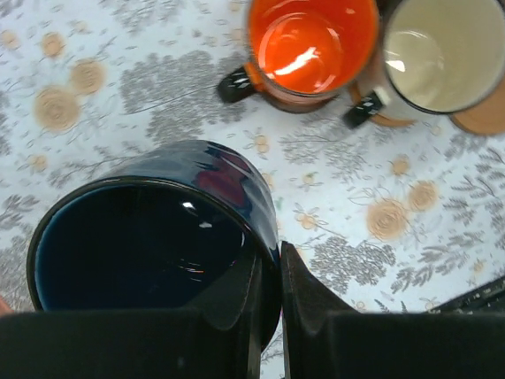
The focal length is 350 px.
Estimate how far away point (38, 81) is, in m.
0.308
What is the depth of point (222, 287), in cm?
9.2
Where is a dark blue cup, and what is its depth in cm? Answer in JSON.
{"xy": [142, 238], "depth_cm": 17.1}
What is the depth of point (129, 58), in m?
0.309
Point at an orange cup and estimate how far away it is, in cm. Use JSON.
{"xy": [311, 40], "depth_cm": 29.9}
